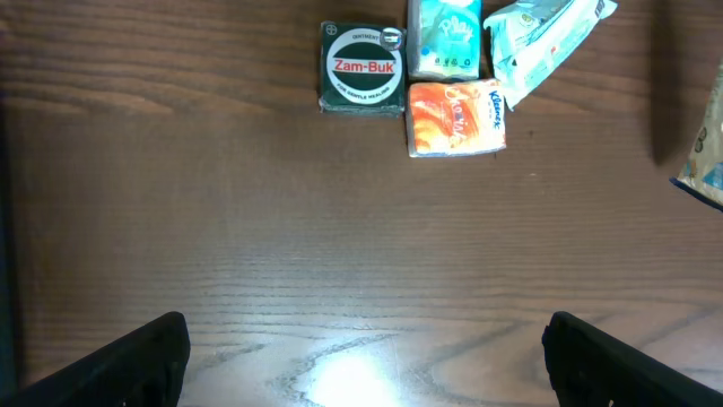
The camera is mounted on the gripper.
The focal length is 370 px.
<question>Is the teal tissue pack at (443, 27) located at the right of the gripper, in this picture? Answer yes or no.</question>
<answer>yes</answer>
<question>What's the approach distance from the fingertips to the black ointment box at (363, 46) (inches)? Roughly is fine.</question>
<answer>9</answer>
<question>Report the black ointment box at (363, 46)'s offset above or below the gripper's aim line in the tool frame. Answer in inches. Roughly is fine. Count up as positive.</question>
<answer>2</answer>
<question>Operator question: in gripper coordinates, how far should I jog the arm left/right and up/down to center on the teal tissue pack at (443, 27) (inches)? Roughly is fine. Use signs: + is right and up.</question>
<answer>(2, 3)</answer>
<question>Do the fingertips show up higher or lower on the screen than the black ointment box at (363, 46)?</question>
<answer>lower</answer>
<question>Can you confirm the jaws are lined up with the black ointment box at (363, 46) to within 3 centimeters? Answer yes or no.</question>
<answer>no</answer>
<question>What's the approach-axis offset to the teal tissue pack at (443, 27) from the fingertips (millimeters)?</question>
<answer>227</answer>
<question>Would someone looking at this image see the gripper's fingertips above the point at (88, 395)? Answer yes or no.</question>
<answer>yes</answer>
